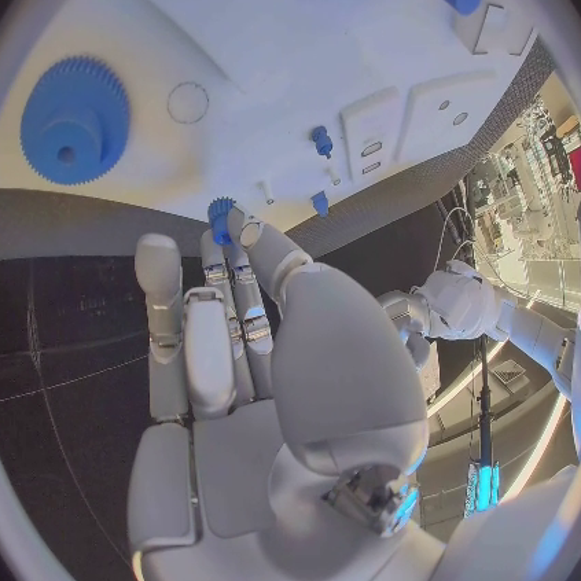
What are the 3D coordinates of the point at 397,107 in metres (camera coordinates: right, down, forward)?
(0.093, -0.126, 0.114)

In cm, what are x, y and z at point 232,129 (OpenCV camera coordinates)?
(-3.9, -8.7, 10.3)

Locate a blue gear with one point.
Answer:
(74,120)

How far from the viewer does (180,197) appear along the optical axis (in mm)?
140

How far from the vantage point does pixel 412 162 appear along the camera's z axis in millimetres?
220

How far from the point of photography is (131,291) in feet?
1.71

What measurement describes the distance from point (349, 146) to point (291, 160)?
0.185 ft

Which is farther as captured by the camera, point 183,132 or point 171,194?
point 171,194

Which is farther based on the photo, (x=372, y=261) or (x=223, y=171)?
(x=372, y=261)

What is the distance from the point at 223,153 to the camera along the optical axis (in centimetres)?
11.8

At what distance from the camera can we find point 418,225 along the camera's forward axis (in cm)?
61.4

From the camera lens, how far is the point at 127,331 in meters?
0.49

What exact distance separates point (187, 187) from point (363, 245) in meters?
0.68

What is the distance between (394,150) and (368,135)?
0.06 m

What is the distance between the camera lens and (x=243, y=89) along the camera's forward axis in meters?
0.08

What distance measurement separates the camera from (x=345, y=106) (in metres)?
0.11

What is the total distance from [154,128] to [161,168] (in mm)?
32

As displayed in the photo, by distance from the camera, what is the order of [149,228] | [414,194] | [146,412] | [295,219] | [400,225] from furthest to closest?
[400,225]
[146,412]
[414,194]
[295,219]
[149,228]
